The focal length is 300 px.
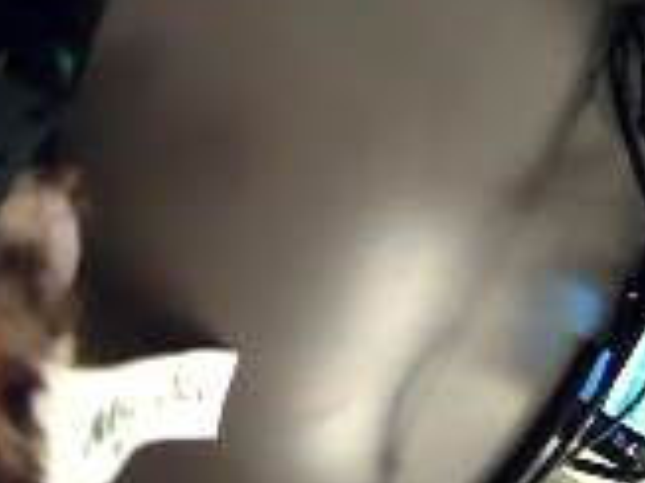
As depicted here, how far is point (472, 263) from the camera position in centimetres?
8.3

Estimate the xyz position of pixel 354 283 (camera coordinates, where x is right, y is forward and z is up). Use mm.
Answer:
(7, 69, -10)

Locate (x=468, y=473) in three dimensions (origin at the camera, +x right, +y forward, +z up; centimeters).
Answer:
(8.1, 13.7, -14.1)

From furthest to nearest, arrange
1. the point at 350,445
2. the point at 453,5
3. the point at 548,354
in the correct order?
the point at 548,354
the point at 350,445
the point at 453,5

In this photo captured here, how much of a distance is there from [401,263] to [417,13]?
0.062 m

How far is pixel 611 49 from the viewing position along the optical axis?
9.0 cm

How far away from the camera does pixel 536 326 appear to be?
0.367 feet

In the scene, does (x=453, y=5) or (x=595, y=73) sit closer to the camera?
(x=453, y=5)

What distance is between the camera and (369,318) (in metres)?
0.074

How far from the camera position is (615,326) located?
0.163 meters

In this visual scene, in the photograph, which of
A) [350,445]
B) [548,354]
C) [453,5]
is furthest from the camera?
[548,354]

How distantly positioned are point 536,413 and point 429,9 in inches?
9.01

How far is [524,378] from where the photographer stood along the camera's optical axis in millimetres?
122

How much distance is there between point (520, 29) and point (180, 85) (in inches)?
3.89

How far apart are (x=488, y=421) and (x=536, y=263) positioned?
0.281ft

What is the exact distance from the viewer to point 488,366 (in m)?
0.103

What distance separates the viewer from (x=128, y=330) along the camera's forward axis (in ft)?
0.175

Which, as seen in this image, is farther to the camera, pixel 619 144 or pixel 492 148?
pixel 619 144

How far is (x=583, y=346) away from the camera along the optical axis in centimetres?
15.3

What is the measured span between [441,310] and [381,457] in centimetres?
6.2

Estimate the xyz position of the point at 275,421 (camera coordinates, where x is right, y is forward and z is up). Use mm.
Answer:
(-13, 72, -47)

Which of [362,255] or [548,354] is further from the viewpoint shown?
[548,354]

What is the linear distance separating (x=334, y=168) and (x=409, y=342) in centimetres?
5.4
